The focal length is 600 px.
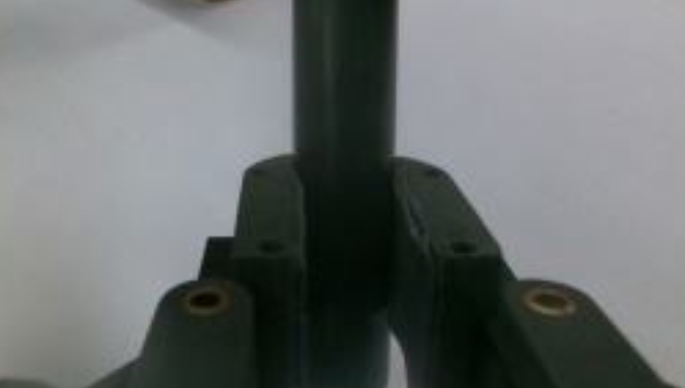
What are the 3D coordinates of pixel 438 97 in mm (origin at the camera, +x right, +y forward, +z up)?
(43, 277, 44)

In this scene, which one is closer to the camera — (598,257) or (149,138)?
(598,257)

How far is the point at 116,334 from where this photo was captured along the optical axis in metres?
0.203

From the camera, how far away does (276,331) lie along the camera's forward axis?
0.237 ft

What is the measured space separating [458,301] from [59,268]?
0.655ft

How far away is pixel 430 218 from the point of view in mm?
79

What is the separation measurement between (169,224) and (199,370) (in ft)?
0.625

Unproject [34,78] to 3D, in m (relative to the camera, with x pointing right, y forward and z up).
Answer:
(-0.181, 0.332, 0.068)

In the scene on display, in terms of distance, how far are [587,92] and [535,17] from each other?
6.6cm

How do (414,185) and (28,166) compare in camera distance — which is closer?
(414,185)

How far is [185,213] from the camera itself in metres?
0.242

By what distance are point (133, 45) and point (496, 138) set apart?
220mm

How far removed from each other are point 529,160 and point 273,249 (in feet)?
0.627

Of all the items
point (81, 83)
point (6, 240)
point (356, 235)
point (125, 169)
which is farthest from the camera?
point (81, 83)

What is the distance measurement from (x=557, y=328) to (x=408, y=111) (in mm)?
213

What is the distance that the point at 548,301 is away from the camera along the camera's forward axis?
0.072 m

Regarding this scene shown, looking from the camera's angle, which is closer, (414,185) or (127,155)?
(414,185)

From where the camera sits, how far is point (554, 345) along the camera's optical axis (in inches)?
2.50

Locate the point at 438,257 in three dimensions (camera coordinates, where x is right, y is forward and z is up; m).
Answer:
(0.011, 0.072, -0.007)

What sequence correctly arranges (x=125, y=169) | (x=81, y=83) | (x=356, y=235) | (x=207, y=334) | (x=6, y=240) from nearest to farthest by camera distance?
(x=207, y=334) < (x=356, y=235) < (x=6, y=240) < (x=125, y=169) < (x=81, y=83)

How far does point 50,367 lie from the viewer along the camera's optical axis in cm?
19.6

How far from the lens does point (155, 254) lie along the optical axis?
22.8cm

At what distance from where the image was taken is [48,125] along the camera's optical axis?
0.297 metres
